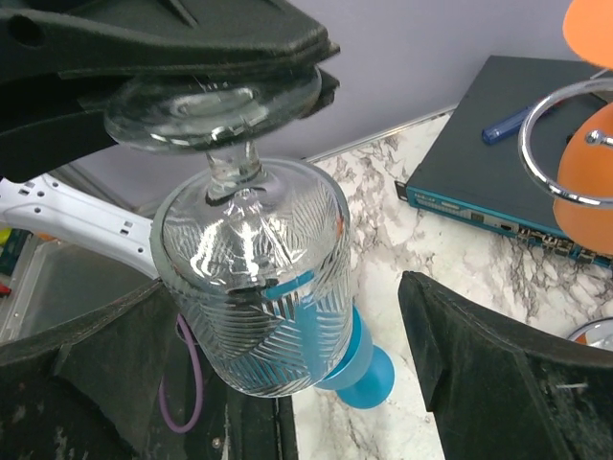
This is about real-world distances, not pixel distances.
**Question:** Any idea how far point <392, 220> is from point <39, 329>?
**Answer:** 66.4 centimeters

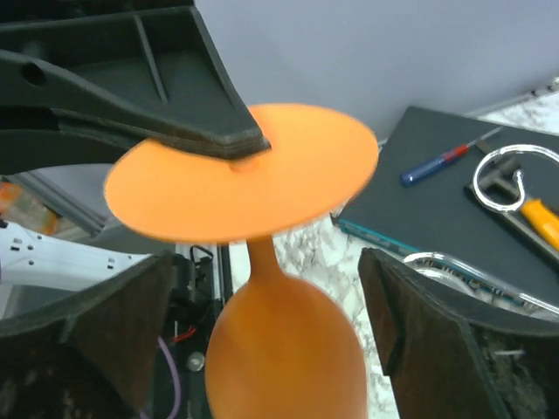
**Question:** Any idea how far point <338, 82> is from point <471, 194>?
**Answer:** 29.4 centimeters

